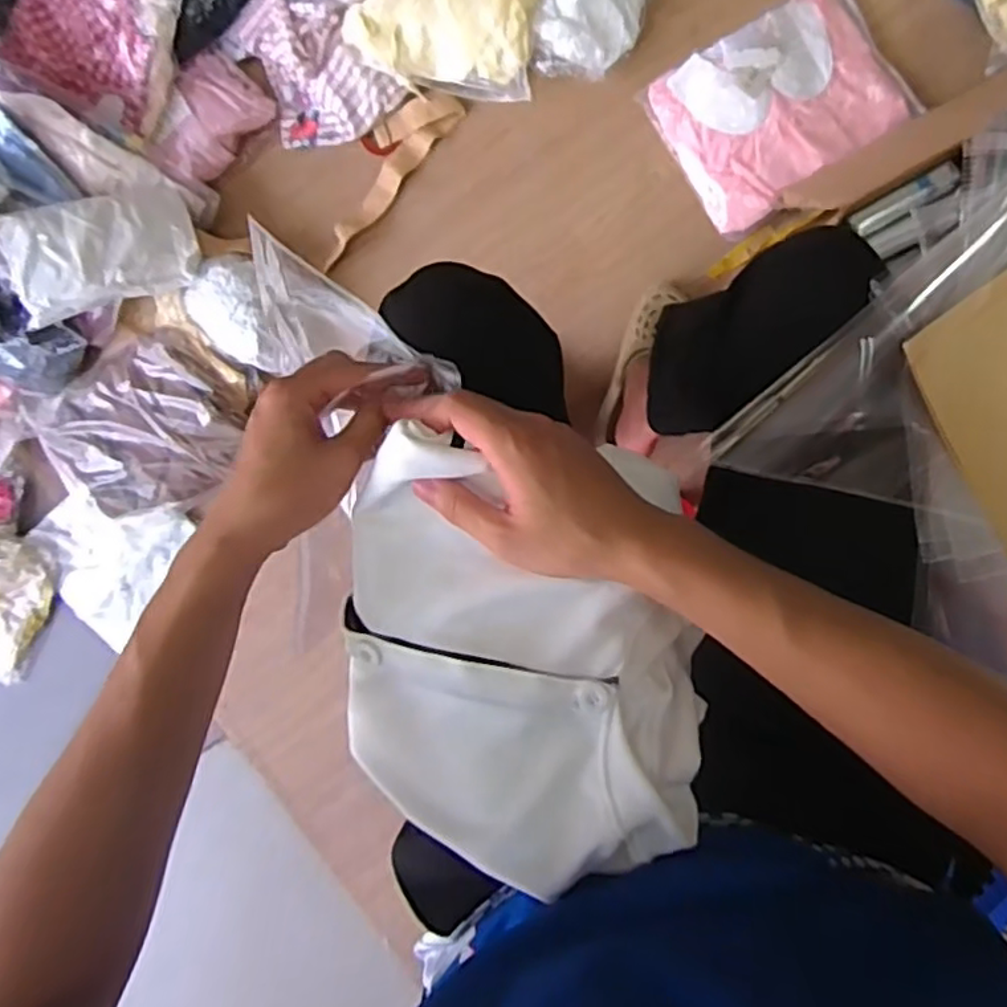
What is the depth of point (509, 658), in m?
0.405
